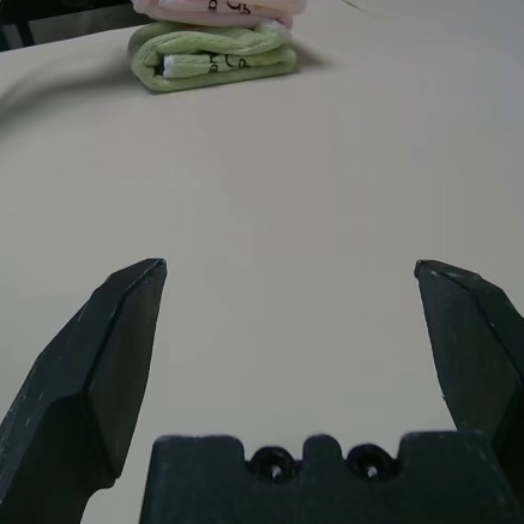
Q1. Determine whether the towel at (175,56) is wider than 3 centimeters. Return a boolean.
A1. true

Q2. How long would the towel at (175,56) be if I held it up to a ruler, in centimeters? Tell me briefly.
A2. About 17.0 centimeters, I think.

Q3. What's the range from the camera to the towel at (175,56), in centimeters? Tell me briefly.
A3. Around 48.1 centimeters.

